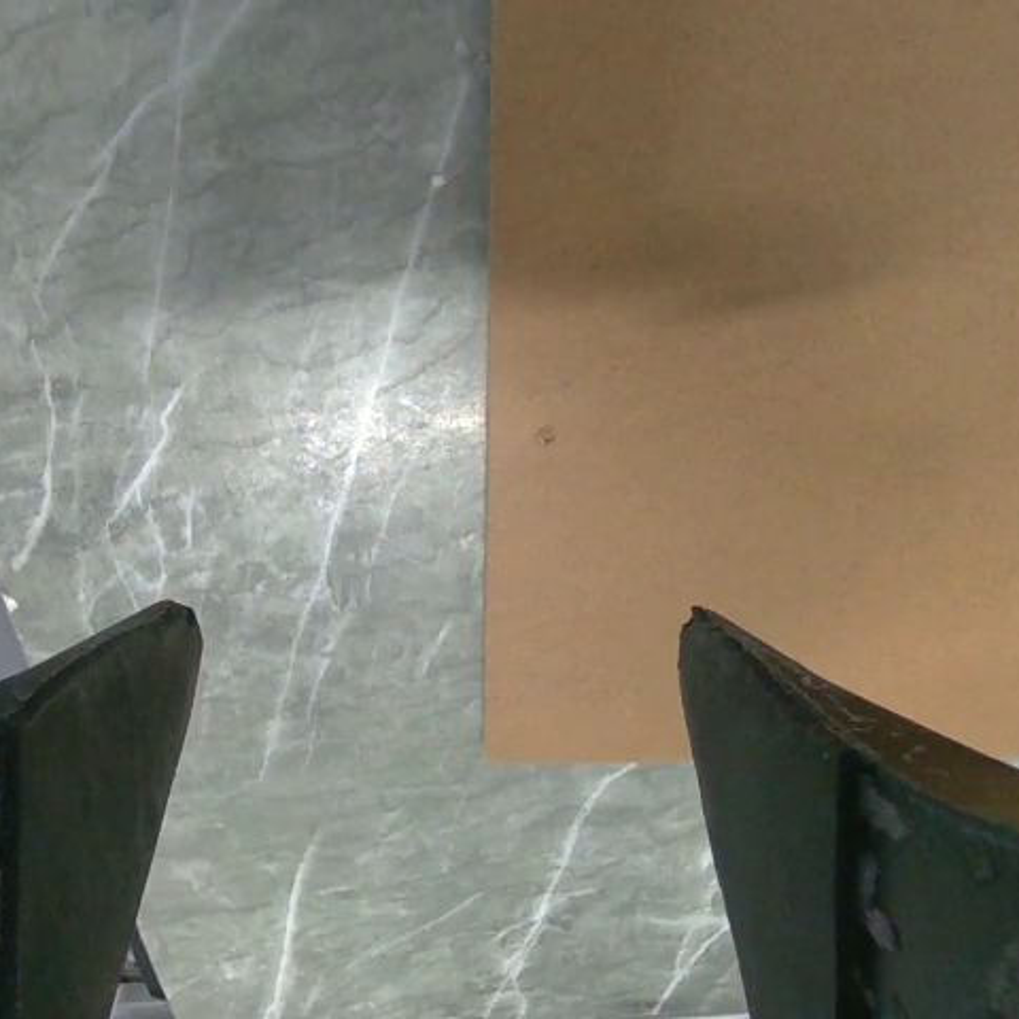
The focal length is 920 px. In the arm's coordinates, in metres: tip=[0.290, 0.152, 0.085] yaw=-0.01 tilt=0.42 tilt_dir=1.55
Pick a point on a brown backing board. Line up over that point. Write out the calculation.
Brown backing board: pixel (933, 249)
Where the gripper would land: (446, 442)
Offset right in the image ≈ 0.105 m
Offset up in the image ≈ 0.047 m
Image right, in the arm's axes = (cos(yaw), sin(yaw)) = (cos(-0.01), sin(-0.01)) = (1.000, -0.010)
Image up, in the arm's axes = (-sin(yaw), cos(yaw)) = (0.010, 1.000)
Move = offset right × image right + offset up × image up = 0.105 × (1.000, -0.010) + 0.047 × (0.010, 1.000) = (0.105, 0.046) m
New position = tip + move = (0.290, 0.152) + (0.105, 0.046) = (0.395, 0.198) m
Distance to move = √(0.105² + 0.046²) = 0.115 m
Already lined up (within 0.02 m)? 0.115 ≥ 0.02, so no
